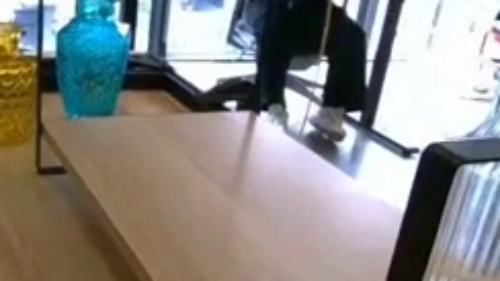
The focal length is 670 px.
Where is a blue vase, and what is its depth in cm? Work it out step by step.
Position in the image: (91, 42)
Edges: (55, 54), (125, 49)
Size in pixels = √((125 - 55)² + (54 - 49)²) = 70 px
Actual size ≈ 6.8 cm
Distance from the camera = focal length · actual size / size in pixels = 670 · 6.8 / 70 = 65.1 cm
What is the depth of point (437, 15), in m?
4.22
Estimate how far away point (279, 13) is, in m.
2.87
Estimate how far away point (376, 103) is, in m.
3.44
